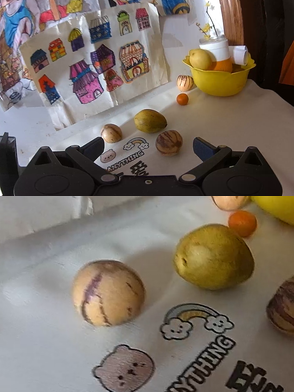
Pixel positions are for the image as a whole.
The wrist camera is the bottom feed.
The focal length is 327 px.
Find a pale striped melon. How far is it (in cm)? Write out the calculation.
Position in the image: (108, 293)
Edges: (71, 296), (145, 290)
Size in pixels = sqrt((145 - 71)^2 + (296 - 290)^2) = 74 px
True size: about 5.1 cm
Distance from the camera = focal length * true size / size in pixels = 327 * 5.1 / 74 = 22.5 cm
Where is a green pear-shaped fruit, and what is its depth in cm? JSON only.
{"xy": [214, 257], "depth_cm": 24.5}
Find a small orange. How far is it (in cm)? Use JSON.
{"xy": [242, 222], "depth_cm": 35.7}
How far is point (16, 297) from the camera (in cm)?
22.6
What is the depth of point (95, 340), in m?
0.215
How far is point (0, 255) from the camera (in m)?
0.225
